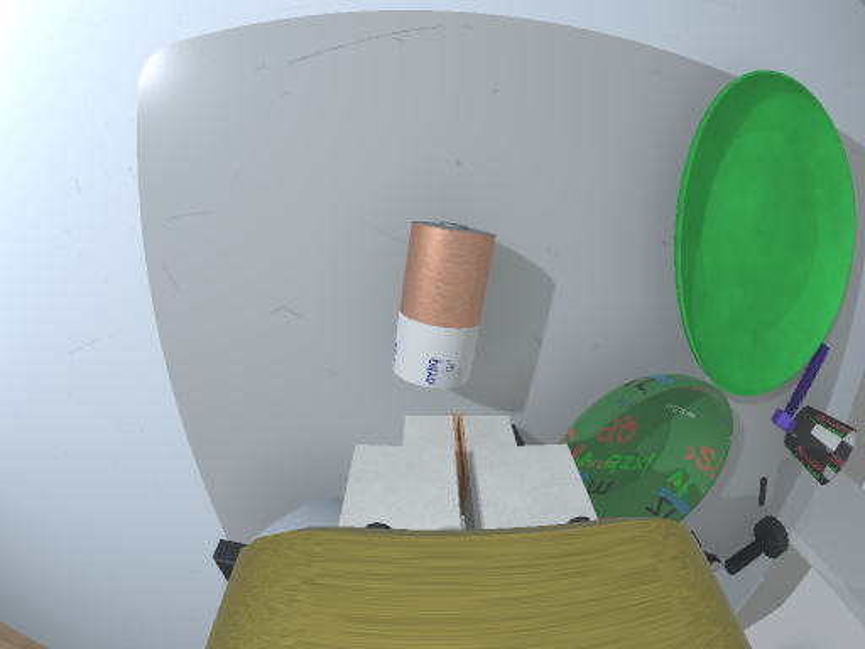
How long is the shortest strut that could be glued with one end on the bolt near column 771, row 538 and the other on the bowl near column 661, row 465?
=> roughly 19.3 cm
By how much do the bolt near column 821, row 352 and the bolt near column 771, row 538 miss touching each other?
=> roughly 13.0 cm
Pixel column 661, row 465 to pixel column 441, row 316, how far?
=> roughly 18.4 cm
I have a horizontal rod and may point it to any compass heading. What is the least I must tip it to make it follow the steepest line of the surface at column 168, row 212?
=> roughly 0 deg
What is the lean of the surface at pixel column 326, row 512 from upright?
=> roughly 26 deg
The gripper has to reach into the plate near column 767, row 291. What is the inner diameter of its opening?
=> roughly 19.7 cm
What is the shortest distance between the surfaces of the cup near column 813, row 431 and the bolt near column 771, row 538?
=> roughly 7.8 cm
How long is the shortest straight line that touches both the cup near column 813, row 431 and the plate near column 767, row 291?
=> roughly 7.9 cm
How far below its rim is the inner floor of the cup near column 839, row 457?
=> roughly 5.2 cm
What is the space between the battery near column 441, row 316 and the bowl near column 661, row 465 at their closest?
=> roughly 5.6 cm
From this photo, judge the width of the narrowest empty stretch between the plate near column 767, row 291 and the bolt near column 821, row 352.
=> roughly 2.5 cm
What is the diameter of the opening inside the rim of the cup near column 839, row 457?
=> roughly 5.3 cm
